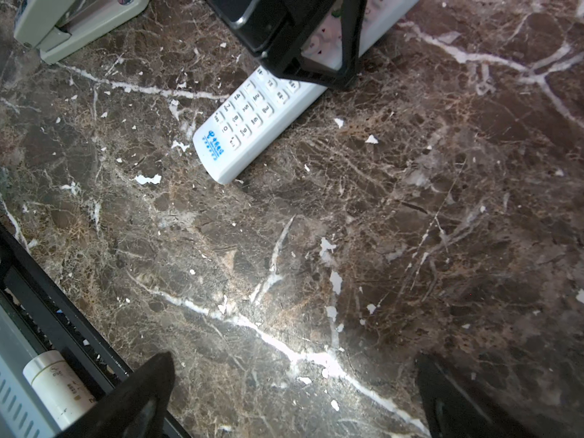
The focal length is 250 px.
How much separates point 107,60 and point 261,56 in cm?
25.9

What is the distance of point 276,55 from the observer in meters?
0.12

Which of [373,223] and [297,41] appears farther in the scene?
[373,223]

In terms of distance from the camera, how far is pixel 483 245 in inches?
5.97

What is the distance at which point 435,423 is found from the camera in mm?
80

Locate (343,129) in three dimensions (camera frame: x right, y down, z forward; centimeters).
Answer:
(3.9, -6.3, 18.7)

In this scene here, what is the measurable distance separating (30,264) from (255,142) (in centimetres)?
28.5

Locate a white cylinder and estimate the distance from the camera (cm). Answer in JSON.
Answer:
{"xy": [56, 387], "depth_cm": 20.7}

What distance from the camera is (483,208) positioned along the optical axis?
15.4 centimetres

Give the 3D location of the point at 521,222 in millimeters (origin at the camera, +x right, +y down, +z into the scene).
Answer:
(140, 2, 148)

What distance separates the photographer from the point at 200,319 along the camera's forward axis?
20.0 centimetres

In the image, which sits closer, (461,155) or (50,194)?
(461,155)

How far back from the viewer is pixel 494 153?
0.16m

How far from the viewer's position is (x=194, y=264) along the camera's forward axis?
0.21 metres

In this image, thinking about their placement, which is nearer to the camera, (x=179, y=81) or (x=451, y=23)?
(x=451, y=23)

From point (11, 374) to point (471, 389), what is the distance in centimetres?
39.7

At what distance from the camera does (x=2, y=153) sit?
0.996 ft

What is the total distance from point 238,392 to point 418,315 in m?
0.14
